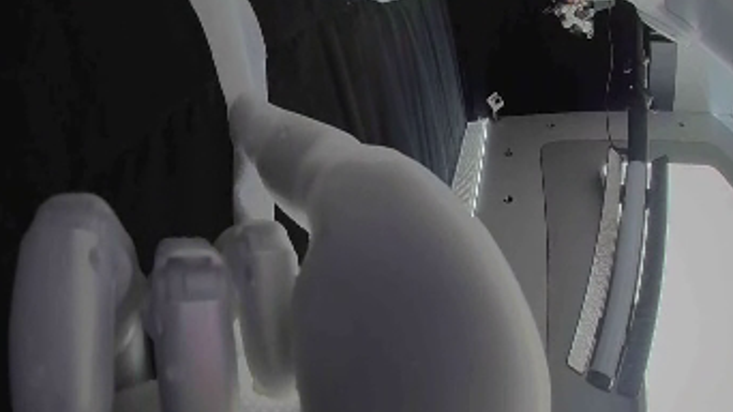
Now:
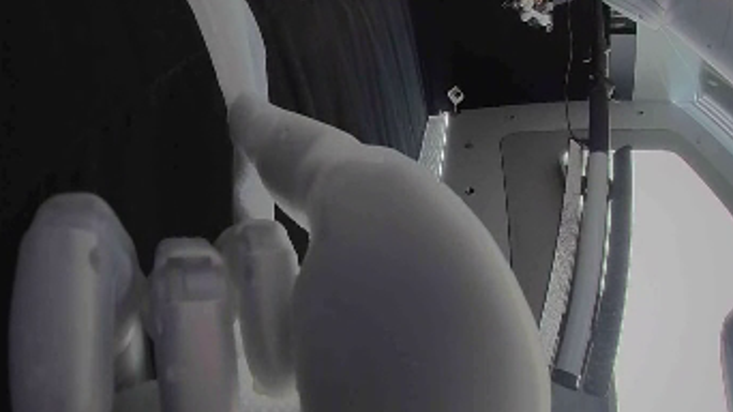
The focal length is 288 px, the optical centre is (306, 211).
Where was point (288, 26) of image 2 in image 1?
[335, 32]
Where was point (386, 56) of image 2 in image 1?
[427, 62]
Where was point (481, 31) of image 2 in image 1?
[520, 36]
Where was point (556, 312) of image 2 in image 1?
[592, 316]
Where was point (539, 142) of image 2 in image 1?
[578, 152]
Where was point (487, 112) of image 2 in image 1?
[527, 120]
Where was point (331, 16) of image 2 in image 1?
[375, 22]
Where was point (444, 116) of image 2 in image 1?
[483, 123]
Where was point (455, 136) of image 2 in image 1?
[494, 143]
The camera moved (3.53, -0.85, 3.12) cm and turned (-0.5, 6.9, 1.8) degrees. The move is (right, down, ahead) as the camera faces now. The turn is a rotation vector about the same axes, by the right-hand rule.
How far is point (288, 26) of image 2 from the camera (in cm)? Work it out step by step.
Same point in image 1: (335, 32)
Lens distortion: too large to triangulate
Depth by eye ≈ 91.6 cm
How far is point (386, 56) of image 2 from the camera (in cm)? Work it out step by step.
Same point in image 1: (427, 62)
Lens distortion: too large to triangulate
Depth by eye ≈ 178.0 cm
